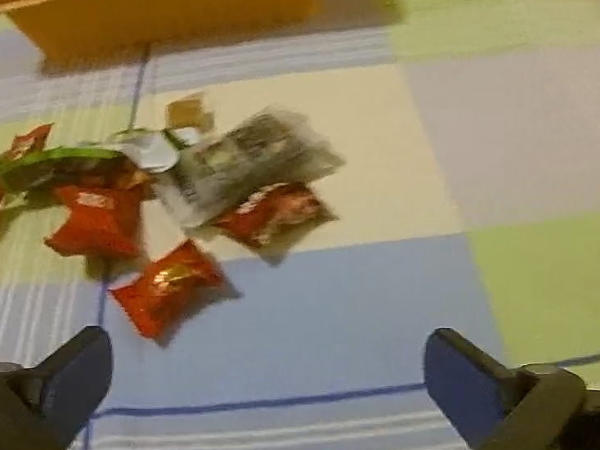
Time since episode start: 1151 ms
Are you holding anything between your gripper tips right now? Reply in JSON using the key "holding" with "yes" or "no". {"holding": "no"}
Determine the physical width of the small red candy located at 172,284. Reply in plain English. Measured across, the small red candy located at 172,284 comes to 3.0 cm.
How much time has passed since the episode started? 1151 ms
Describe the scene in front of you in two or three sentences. Several small wrapped items, many of them in shiny red wrappers, lie in a group on the left side of a checked cloth in blue, green, cream and grey. A clear-looking packet lies among them, and part of an orange-yellow object shows at the top left. The two dark tips of your gripper are visible at the lower left and lower right.
Please estimate the real-world length of the small red candy located at 172,284, taking its longest visible dimension. Reply in plain English. In real life, the small red candy located at 172,284 is about 4.7 cm long.
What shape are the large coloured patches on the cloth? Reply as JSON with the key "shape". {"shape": "rectangular"}
depth from camera for the small red candy located at 172,284
Reply in plain English. The camera is separated from the small red candy located at 172,284 by 25.9 cm.
